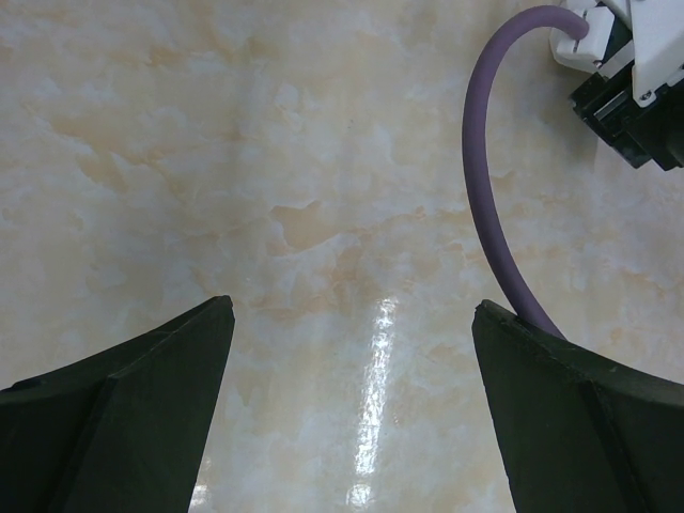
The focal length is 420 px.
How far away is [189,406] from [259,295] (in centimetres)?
13.4

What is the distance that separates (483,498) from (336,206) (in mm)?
223

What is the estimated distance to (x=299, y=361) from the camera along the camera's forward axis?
0.822 ft

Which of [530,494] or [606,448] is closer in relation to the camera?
[606,448]

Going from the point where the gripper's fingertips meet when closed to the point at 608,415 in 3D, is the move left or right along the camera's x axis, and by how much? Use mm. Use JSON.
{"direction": "right", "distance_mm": 43}

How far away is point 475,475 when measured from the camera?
0.929ft

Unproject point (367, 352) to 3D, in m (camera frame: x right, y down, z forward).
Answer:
(0.012, 0.060, 0.264)

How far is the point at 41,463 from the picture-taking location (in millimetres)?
61

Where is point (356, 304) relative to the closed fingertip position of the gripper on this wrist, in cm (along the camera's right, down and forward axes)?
(0.5, 1.0, 11.4)

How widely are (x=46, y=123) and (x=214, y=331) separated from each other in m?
0.171

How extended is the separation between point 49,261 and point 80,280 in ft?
0.057

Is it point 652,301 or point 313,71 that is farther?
point 652,301

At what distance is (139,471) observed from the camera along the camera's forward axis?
0.087 metres

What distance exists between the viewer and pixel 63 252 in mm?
216

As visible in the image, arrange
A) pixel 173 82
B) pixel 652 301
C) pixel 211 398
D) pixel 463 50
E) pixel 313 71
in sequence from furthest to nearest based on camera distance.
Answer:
pixel 652 301
pixel 463 50
pixel 313 71
pixel 173 82
pixel 211 398

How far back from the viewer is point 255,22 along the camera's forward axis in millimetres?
251

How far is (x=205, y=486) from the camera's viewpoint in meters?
0.232

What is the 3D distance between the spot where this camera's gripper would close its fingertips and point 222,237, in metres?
0.120

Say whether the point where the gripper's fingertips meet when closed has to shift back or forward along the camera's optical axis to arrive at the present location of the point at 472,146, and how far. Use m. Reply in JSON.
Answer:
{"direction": "back", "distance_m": 0.027}

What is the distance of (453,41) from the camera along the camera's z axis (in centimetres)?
29.3

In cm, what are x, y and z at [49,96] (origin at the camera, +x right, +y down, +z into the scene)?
(-15.6, -8.4, 21.7)

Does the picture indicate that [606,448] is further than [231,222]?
No

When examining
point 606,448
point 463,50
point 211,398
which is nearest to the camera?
point 606,448

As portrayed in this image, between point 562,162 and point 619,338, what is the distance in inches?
5.74

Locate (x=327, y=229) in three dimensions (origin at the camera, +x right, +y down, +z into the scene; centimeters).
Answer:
(-1.2, -1.7, 25.9)

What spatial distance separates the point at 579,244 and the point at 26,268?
14.17 inches

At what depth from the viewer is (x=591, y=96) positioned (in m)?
0.240
